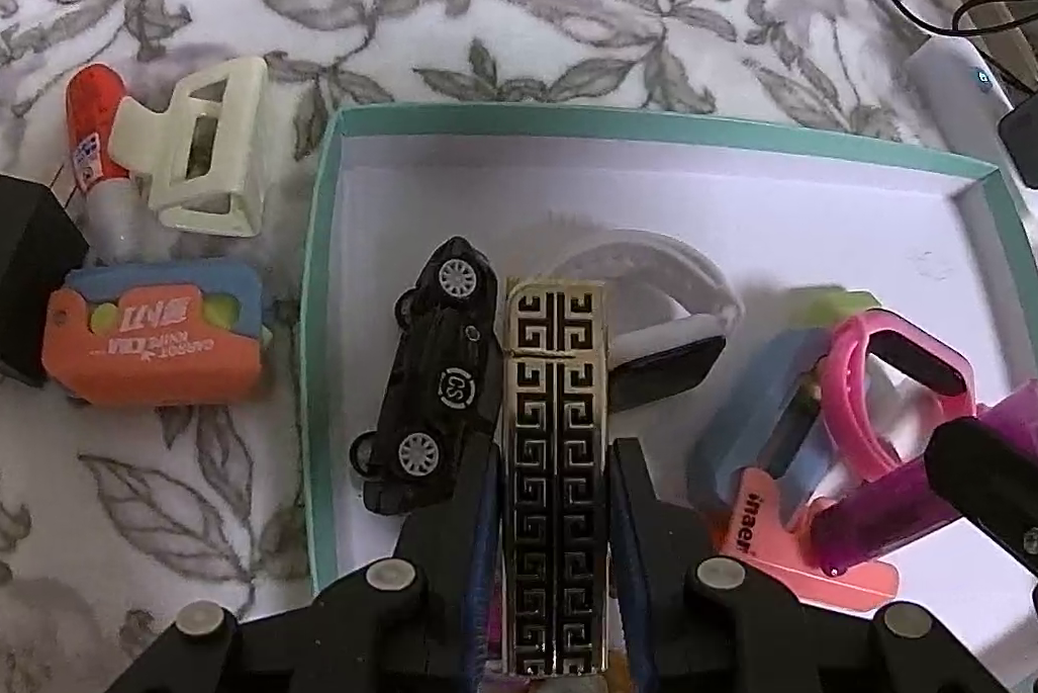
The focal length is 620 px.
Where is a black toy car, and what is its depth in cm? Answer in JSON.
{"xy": [444, 391], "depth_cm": 14.3}
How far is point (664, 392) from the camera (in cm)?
17.7
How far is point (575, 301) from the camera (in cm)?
12.1
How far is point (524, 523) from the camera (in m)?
0.111
